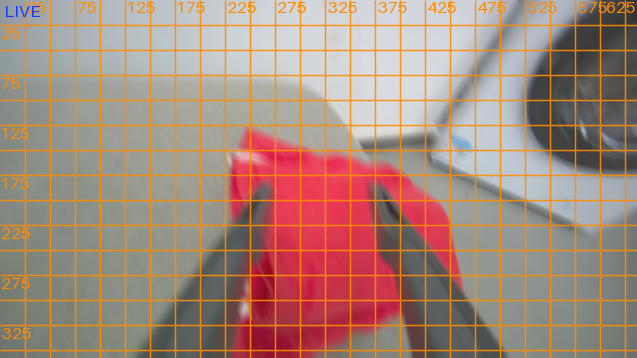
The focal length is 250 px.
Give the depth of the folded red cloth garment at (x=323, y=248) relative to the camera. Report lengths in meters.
0.164 m
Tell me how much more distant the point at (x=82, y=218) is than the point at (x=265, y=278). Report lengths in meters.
0.037 m
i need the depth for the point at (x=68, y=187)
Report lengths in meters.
0.183 m
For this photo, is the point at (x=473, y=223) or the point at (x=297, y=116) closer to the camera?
The point at (x=297, y=116)
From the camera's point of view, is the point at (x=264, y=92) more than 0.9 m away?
No
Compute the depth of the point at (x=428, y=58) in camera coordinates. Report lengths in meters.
0.664 m
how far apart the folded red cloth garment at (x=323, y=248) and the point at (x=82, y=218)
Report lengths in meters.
0.176 m
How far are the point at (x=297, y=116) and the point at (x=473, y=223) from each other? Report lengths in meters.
0.770 m
